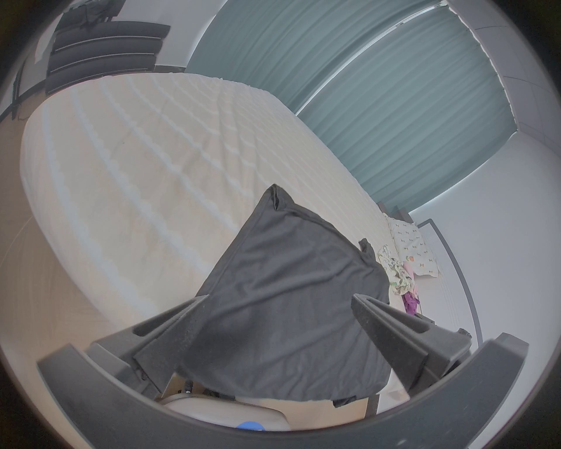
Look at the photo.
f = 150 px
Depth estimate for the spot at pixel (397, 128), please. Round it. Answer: It's about 1.12 m away.
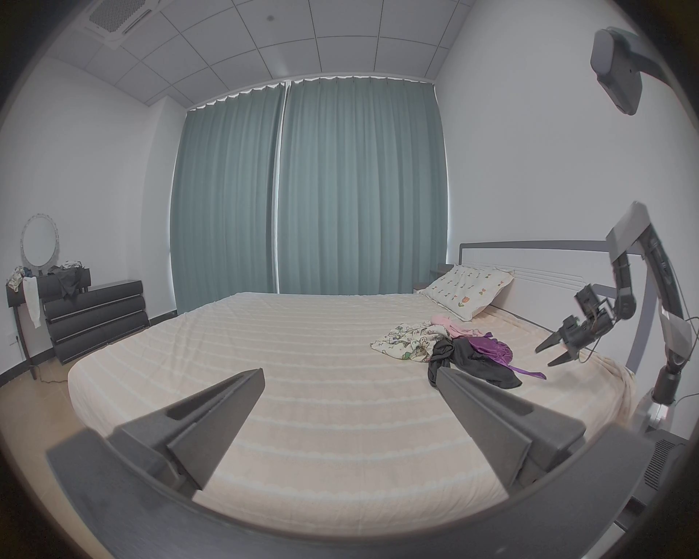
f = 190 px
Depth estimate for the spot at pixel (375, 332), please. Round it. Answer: It's about 0.84 m away.
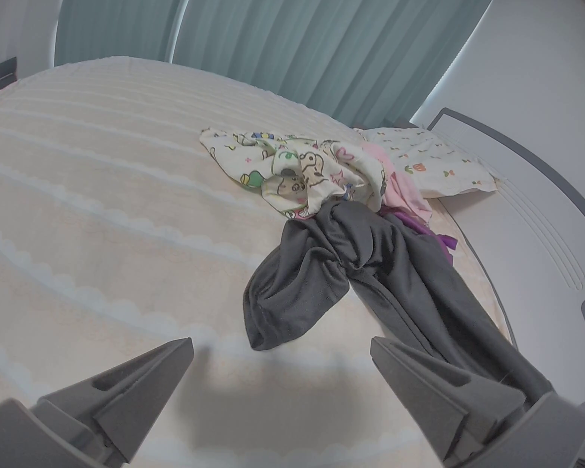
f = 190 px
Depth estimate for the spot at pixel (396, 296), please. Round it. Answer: It's about 0.19 m away.
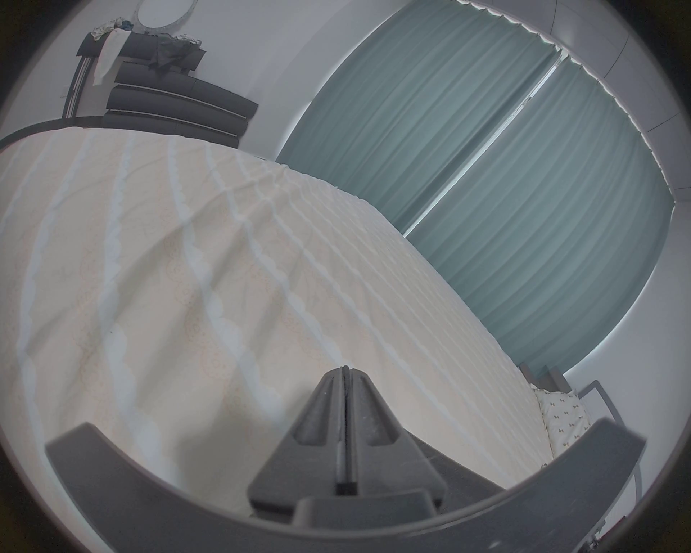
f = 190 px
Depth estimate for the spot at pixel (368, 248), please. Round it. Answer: It's about 0.46 m away.
